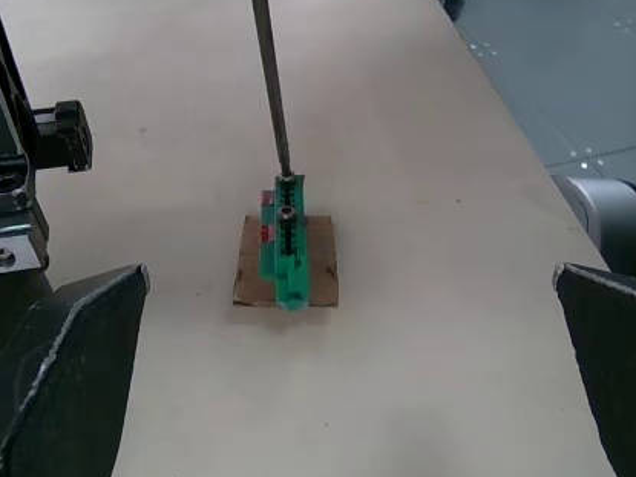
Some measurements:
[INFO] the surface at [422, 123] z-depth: 224 mm.
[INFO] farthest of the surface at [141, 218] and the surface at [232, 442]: The surface at [141, 218].
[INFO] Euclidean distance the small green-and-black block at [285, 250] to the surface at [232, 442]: 50 mm.
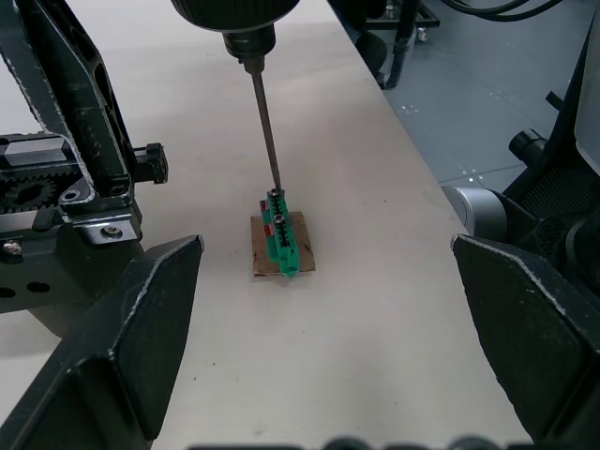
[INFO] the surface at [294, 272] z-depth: 161 mm.
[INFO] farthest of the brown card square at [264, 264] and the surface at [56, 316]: The brown card square at [264, 264].
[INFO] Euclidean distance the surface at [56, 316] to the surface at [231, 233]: 81 mm.
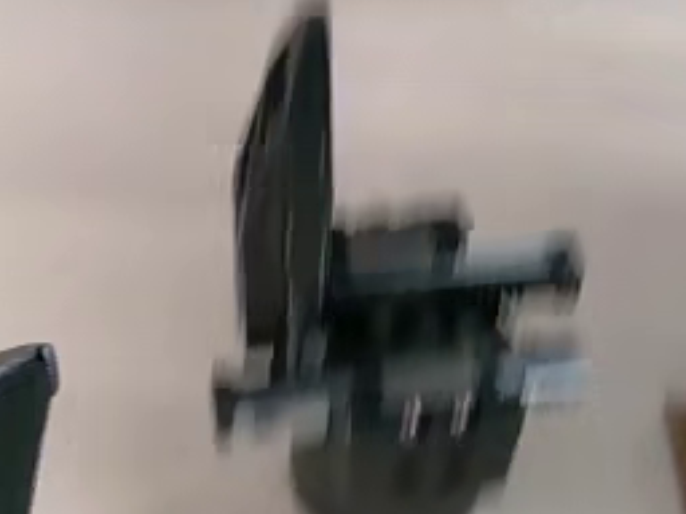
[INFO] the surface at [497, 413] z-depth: 219 mm.
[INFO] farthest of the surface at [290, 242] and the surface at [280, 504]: The surface at [280, 504].
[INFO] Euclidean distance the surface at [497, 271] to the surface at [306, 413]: 51 mm.
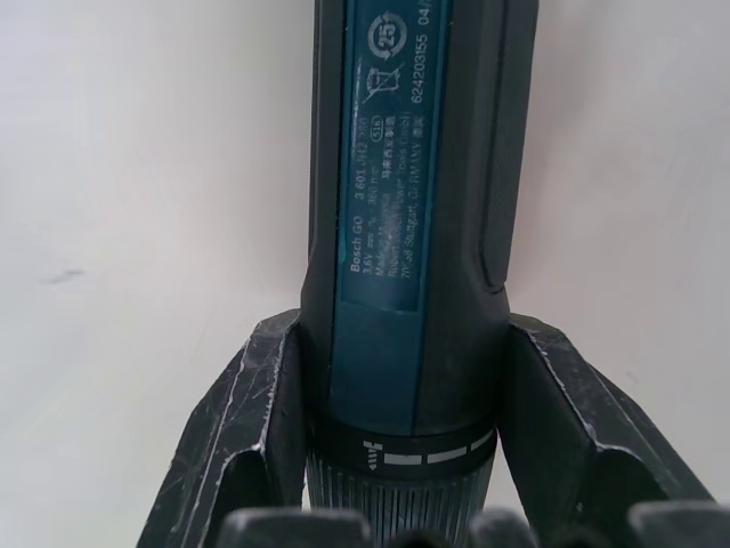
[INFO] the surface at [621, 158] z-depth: 83 mm.
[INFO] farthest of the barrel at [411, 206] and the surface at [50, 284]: The surface at [50, 284].
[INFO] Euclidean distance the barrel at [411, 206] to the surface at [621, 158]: 47 mm.
